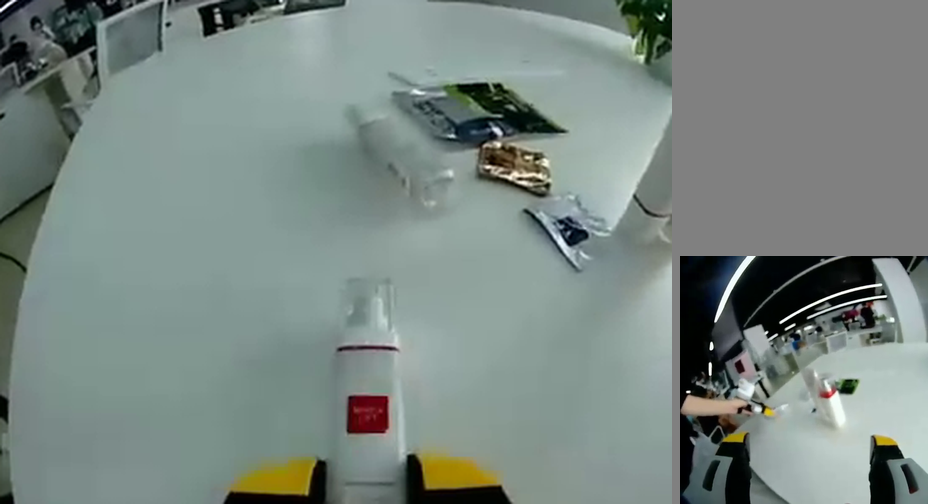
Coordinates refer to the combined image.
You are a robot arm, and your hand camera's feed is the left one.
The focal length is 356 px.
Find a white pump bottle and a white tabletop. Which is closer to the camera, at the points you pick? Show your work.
White pump bottle: pixel (367, 438), depth ≈ 11.2 cm
White tabletop: pixel (172, 263), depth ≈ 22.1 cm
Depths: 11.2 < 22.1
Closer: white pump bottle
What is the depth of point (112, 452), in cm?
15.0
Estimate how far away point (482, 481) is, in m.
0.086
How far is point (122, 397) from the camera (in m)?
0.169
